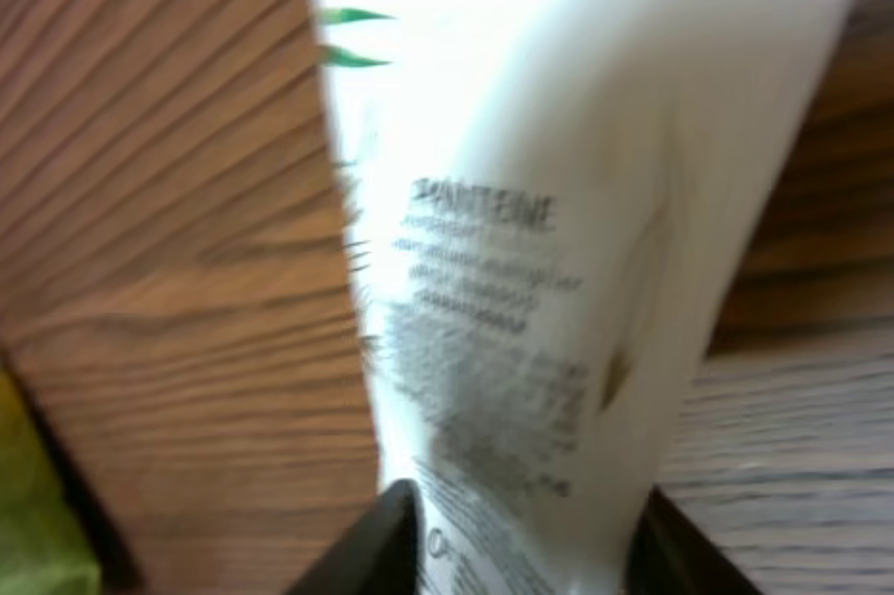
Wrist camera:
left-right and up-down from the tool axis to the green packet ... left: 15.5 cm and down: 8.0 cm
